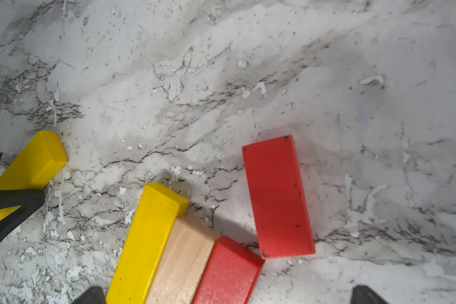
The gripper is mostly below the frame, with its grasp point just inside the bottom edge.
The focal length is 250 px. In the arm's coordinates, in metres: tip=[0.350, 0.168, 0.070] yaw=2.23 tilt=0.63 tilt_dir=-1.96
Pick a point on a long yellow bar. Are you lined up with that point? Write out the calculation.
Long yellow bar: pixel (163, 206)
Spot straight below the gripper: (253, 261)
Error right in the image: about -0.060 m
Error up in the image: about 0.027 m
Image right, in the arm's axes = (cos(yaw), sin(yaw)) = (cos(2.23), sin(2.23)) = (-0.612, 0.790)
Image up, in the arm's axes = (-sin(yaw), cos(yaw)) = (-0.790, -0.612)
Move = error right * image right + error up * image up = -0.060 * (-0.612, 0.790) + 0.027 * (-0.790, -0.612) = (0.015, -0.064) m
Goal = tip + move = (0.350, 0.168) + (0.015, -0.064) = (0.365, 0.104) m
Length of the move = sqrt(0.015^2 + (-0.064)^2) = 0.066 m
Lined up (within 0.02 m)? 0.066 >= 0.02, so no
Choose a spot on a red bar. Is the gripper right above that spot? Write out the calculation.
Red bar: pixel (285, 234)
Spot straight below the gripper: (253, 261)
Error right in the image: about 0.018 m
Error up in the image: about 0.017 m
Image right, in the arm's axes = (cos(yaw), sin(yaw)) = (cos(2.23), sin(2.23)) = (-0.612, 0.790)
Image up, in the arm's axes = (-sin(yaw), cos(yaw)) = (-0.790, -0.612)
Move = error right * image right + error up * image up = 0.018 * (-0.612, 0.790) + 0.017 * (-0.790, -0.612) = (-0.024, 0.004) m
Goal = tip + move = (0.350, 0.168) + (-0.024, 0.004) = (0.326, 0.172) m
Length of the move = sqrt((-0.024)^2 + 0.004^2) = 0.024 m
Lined up (within 0.02 m)? 0.024 >= 0.02, so no
